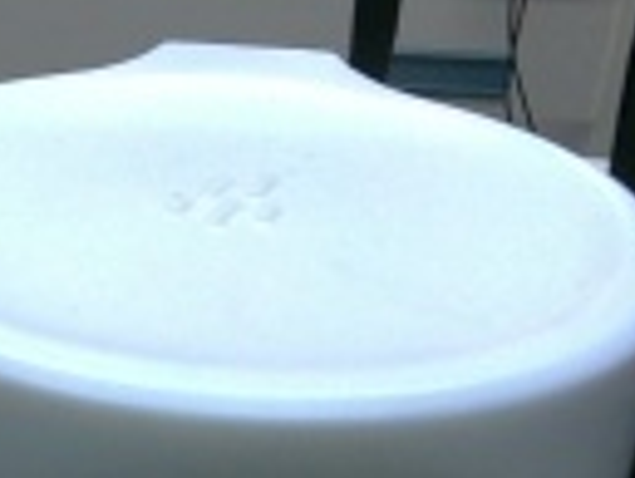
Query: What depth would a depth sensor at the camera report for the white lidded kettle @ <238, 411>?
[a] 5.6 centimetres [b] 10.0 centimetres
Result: a
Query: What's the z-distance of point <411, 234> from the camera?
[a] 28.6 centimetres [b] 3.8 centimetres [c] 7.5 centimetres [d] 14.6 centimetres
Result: c
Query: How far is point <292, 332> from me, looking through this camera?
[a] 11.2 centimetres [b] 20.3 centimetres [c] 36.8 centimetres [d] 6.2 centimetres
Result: d
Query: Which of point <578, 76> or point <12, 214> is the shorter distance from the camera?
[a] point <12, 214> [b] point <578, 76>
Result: a
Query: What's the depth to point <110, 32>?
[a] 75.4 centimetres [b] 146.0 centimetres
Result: b
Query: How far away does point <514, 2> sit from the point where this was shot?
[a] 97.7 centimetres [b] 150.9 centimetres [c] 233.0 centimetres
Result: b
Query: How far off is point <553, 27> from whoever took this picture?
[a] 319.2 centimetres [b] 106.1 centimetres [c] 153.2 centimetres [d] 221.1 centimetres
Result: c
